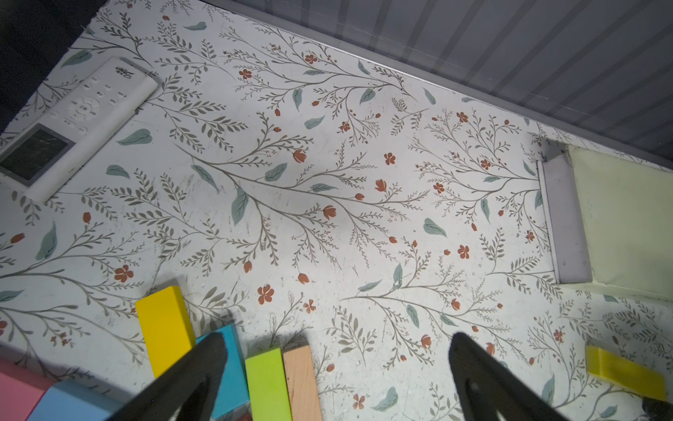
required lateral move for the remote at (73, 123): left
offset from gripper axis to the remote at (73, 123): left by 10 inches, up by 2 inches
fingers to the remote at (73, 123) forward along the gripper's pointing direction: 7 inches
